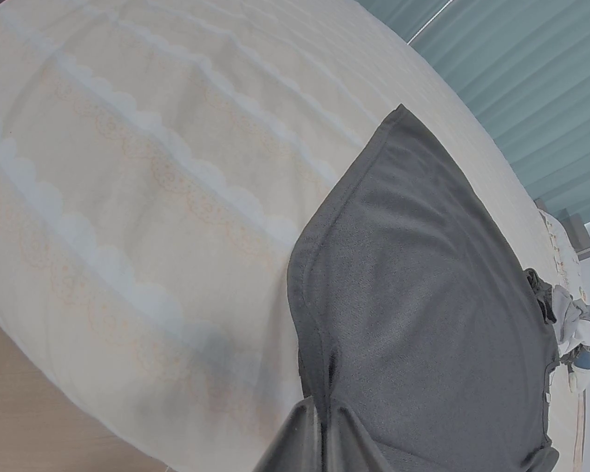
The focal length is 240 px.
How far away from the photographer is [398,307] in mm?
156

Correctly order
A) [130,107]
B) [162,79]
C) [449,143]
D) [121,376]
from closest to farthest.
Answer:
[121,376]
[130,107]
[162,79]
[449,143]

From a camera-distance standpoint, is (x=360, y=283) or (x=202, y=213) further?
(x=360, y=283)

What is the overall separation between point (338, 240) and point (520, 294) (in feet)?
1.203

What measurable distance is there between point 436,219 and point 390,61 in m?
0.486

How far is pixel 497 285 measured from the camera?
0.252 m

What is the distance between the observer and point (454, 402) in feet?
0.470

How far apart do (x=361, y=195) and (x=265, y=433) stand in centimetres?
18.1

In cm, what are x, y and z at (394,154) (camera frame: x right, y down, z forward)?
(10.8, -9.5, 25.6)

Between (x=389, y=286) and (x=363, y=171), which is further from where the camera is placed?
(x=363, y=171)

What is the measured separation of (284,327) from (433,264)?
154 millimetres

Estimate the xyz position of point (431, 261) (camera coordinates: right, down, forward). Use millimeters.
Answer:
(124, 20, 199)

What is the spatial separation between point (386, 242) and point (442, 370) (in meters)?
0.115

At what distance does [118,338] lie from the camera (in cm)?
8.9

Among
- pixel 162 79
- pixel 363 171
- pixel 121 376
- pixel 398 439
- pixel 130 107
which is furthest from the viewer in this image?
pixel 363 171

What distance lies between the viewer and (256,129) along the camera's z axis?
0.180 m

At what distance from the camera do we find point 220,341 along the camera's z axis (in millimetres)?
108

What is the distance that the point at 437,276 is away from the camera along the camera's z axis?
0.194 metres

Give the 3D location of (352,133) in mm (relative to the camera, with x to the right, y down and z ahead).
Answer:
(58, -108, 242)

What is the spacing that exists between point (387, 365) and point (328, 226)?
0.101m

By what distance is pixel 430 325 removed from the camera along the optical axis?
16.4 cm

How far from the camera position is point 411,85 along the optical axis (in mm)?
478
